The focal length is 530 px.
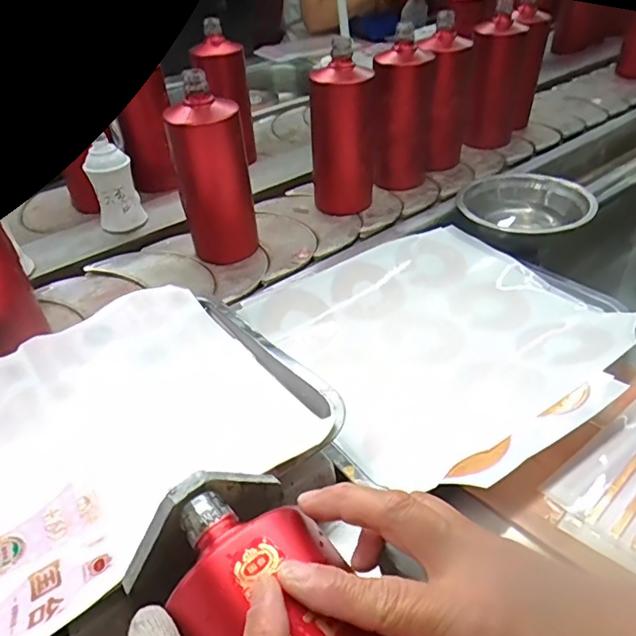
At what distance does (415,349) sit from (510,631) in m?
0.37

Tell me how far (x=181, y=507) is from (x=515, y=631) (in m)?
0.17

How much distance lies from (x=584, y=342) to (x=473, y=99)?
0.52m

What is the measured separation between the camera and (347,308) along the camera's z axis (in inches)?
23.45

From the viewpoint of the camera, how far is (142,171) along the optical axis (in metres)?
0.86

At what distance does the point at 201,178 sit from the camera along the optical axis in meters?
0.61

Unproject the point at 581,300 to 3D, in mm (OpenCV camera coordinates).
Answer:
(282, -18, 563)

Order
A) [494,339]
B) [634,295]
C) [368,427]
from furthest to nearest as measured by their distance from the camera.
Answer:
1. [634,295]
2. [494,339]
3. [368,427]

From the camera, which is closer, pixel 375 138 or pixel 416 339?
pixel 416 339

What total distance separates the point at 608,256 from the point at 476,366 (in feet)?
1.65

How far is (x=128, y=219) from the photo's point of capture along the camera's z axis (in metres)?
0.69

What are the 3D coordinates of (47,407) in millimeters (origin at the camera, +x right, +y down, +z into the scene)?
(-226, 75, 441)

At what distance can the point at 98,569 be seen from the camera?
0.32 meters

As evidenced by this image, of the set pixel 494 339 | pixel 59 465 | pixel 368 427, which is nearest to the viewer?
pixel 59 465

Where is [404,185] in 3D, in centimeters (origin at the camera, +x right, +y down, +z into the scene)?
(13.5, -20.5, 81.9)

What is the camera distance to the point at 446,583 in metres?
0.21

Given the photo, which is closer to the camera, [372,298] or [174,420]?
[174,420]

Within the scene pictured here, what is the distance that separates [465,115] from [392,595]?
838 millimetres

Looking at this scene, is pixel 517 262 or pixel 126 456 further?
pixel 517 262

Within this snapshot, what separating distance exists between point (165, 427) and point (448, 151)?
64.4 cm

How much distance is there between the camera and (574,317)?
55.1cm

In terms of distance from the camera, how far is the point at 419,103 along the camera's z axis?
76.5cm

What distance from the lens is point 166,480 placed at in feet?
1.24
